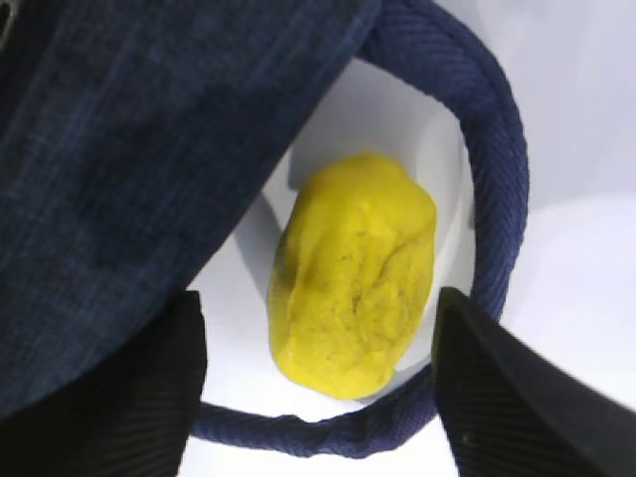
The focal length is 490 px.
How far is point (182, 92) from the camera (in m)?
0.10
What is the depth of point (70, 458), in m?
0.06
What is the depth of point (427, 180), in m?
0.16
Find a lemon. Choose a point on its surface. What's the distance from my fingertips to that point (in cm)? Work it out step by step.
Where the fingertips would meet: at (315, 322), depth ~ 12.1 cm
Lemon: at (352, 275), depth ~ 12.0 cm
Forward = object depth - fingertip depth = 12.0 - 12.1 = -0.1 cm
Right of the fingertips ~ 0.9 cm
Down from the fingertips ~ -1.2 cm
Total distance = sqrt(forward**2 + right**2 + down**2) = sqrt((-0.1)**2 + 0.9**2 + (-1.2)**2) = 1.5 cm
